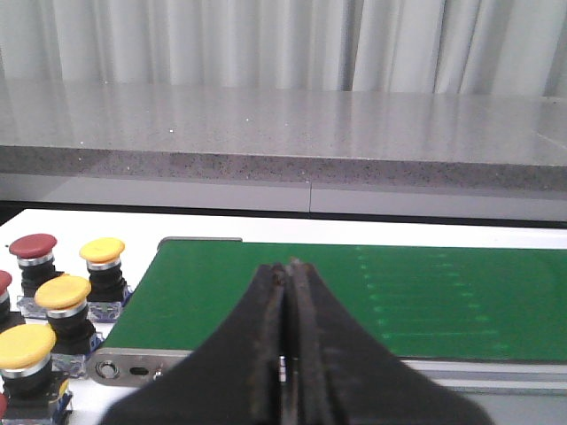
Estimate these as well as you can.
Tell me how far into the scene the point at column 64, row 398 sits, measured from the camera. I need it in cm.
Looks like 29.7cm.
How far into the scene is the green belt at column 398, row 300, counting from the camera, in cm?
Somewhere near 33.7cm.
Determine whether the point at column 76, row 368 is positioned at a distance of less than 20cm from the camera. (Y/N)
N.
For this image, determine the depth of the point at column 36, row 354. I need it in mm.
Looks like 267mm.
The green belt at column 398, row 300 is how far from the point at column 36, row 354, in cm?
Around 24.9cm.
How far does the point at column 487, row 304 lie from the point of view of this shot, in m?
It's 0.335m away.
